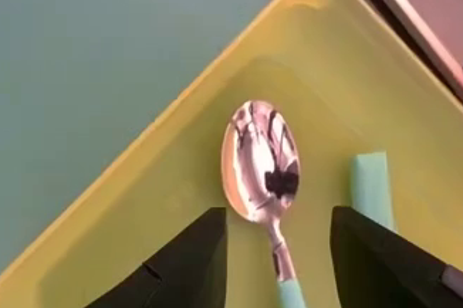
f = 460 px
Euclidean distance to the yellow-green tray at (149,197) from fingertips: 0.11 meters.
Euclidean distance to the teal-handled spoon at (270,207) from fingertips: 0.09 meters.
